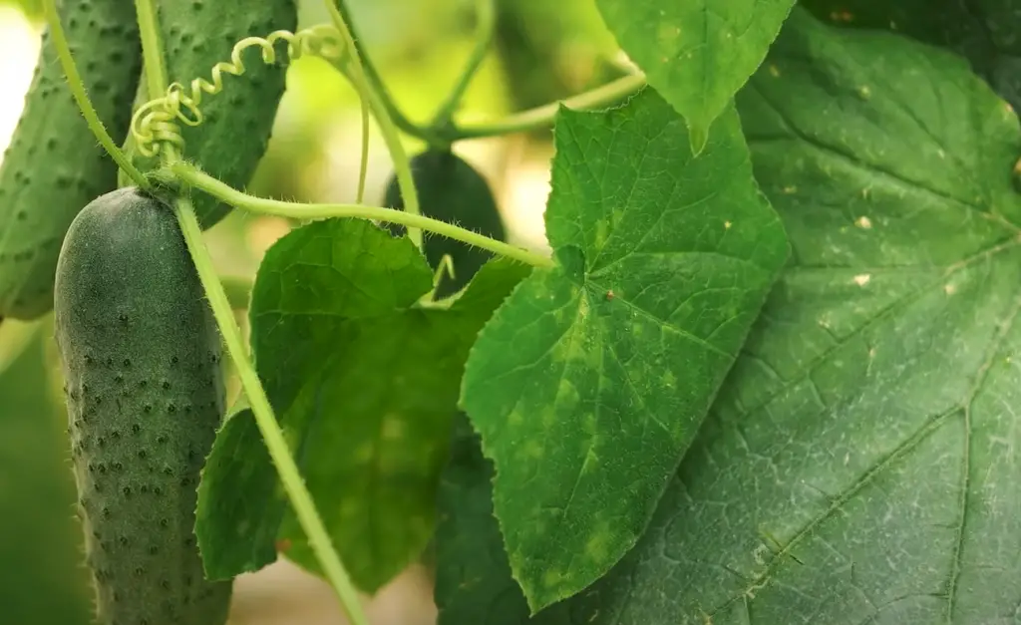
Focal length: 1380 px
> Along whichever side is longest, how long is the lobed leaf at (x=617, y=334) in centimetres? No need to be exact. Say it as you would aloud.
Eleven centimetres
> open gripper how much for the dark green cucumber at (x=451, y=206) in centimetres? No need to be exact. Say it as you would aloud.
Three centimetres
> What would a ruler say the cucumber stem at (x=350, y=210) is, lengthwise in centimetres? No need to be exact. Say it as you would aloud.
Nine centimetres
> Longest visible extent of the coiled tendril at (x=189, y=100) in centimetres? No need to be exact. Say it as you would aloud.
Five centimetres
